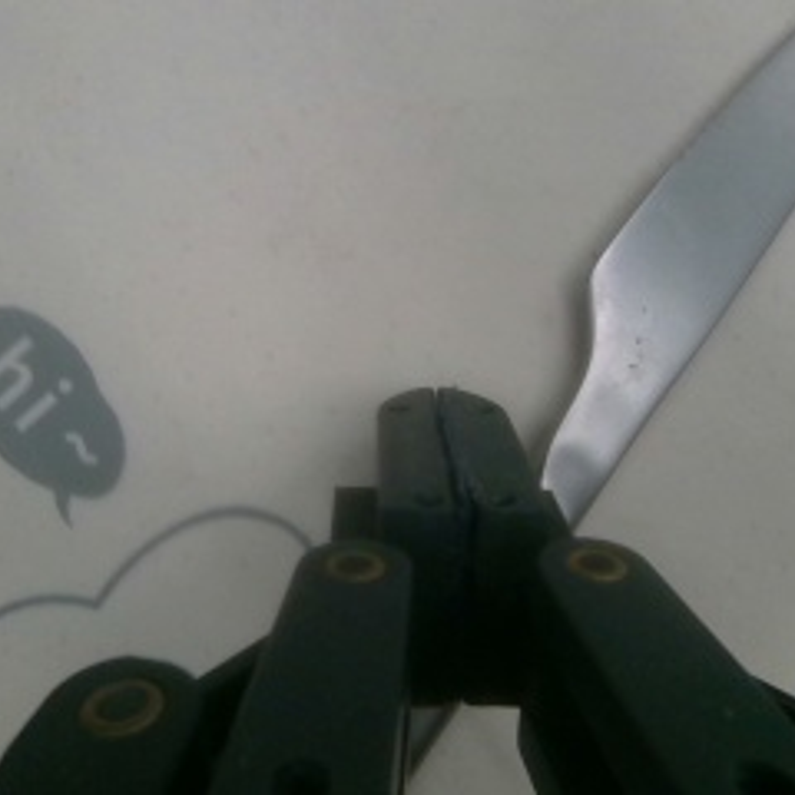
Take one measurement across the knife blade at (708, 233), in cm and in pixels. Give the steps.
Physical span: about 2.0 cm
Endpoints: (651, 194), (752, 264)
Apparent span = sqrt((752 - 651)^2 + (264 - 194)^2) = 123 px
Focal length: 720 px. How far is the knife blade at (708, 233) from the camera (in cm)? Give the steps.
Depth = focal length * physical span / apparent span = 720 * 2.0 / 123 = 11.7 cm
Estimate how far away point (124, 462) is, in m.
0.109
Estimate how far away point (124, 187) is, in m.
0.111
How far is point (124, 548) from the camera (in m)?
0.108
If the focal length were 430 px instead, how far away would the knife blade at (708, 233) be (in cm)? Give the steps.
Depth = focal length * physical span / apparent span = 430 * 2.0 / 123 = 7.0 cm
